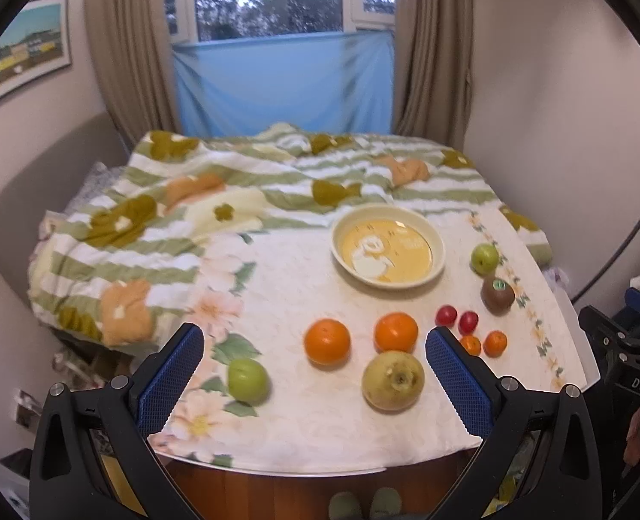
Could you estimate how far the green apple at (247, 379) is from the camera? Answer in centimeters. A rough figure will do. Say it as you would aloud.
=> twenty-seven centimetres
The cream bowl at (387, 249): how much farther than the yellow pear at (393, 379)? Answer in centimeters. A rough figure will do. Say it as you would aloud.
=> twenty centimetres
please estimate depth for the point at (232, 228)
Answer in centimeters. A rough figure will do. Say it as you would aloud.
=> seventy-nine centimetres
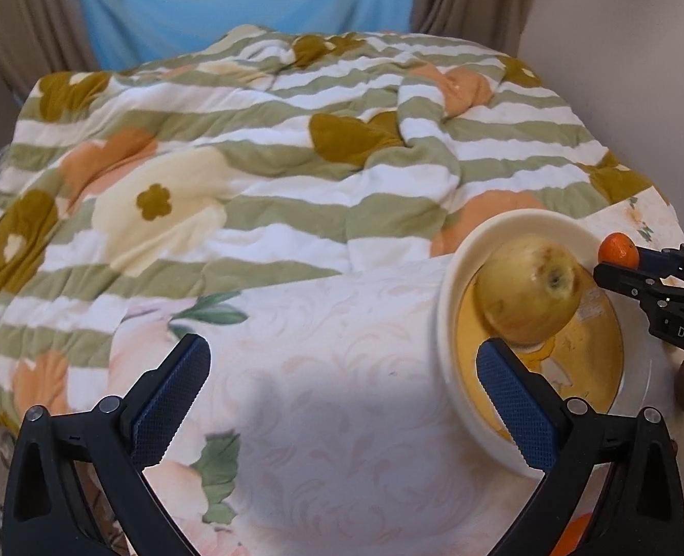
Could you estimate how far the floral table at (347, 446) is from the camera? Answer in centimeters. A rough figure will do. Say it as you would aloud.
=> seventeen centimetres
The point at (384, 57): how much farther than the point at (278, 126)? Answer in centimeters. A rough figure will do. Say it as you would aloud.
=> seventeen centimetres
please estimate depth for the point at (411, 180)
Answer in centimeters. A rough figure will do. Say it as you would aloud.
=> forty-four centimetres
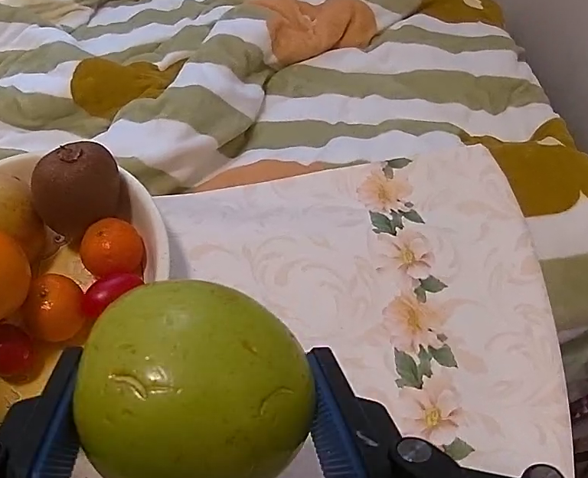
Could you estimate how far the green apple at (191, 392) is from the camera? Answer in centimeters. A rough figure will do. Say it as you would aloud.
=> eight centimetres
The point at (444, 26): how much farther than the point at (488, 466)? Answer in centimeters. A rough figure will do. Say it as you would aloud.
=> fifty-eight centimetres
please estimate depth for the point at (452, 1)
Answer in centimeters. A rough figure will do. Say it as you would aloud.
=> eighty-six centimetres
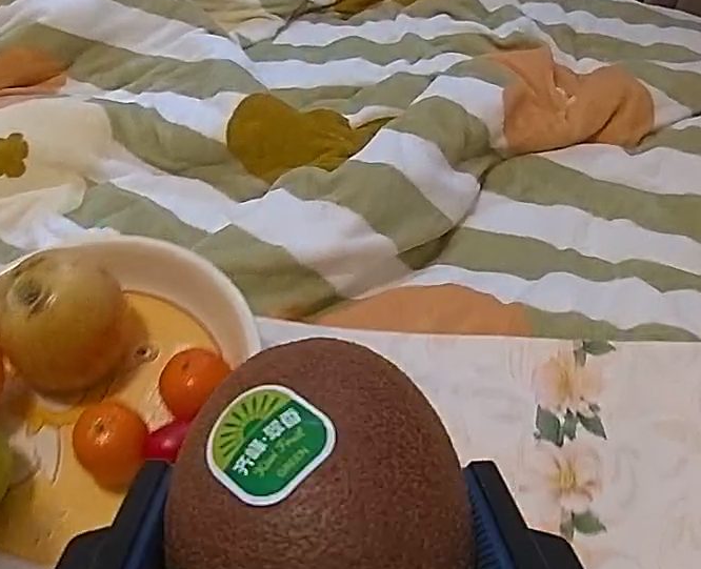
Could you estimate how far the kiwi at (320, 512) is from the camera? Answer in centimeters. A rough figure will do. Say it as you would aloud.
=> nine centimetres
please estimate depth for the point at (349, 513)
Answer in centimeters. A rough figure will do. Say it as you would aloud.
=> nine centimetres
